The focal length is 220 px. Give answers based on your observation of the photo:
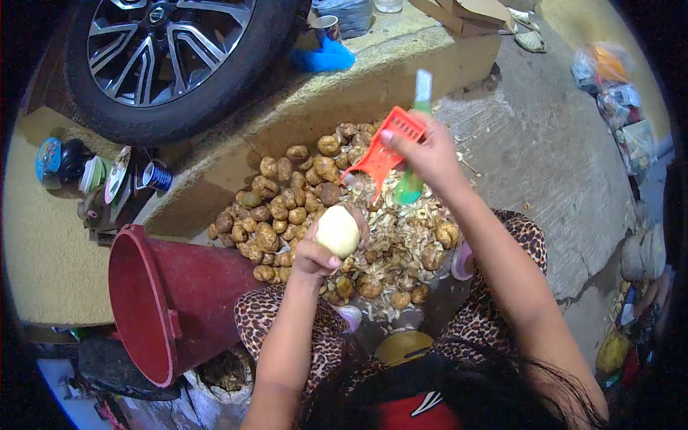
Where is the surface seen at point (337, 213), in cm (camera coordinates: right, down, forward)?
(-0.7, 0.0, 25.8)

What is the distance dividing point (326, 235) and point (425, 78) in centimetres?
24.6

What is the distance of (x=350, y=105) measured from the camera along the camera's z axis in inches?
25.19

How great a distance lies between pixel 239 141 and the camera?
1.817 feet

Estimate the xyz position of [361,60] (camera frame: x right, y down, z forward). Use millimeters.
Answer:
(52, -421, 504)

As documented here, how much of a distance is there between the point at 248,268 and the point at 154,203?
0.432m

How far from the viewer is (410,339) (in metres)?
0.584

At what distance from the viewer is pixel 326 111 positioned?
2.053 feet

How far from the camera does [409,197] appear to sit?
669mm

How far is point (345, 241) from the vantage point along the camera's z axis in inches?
10.23

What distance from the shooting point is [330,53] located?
478 mm

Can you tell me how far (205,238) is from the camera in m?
0.874

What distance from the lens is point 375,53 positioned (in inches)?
19.52

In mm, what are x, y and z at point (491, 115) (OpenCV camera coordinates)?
(586, -385, 666)

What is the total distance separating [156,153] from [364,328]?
2.972 feet

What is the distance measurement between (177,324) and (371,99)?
79.9 cm
